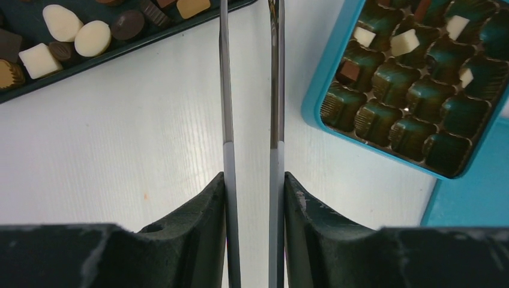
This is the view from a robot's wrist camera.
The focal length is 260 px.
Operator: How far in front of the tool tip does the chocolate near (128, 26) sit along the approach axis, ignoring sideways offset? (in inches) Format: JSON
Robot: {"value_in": 6.8}
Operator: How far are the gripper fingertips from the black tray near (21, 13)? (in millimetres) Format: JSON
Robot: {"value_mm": 305}
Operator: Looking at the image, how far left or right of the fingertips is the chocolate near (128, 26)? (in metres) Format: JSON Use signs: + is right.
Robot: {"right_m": -0.127}
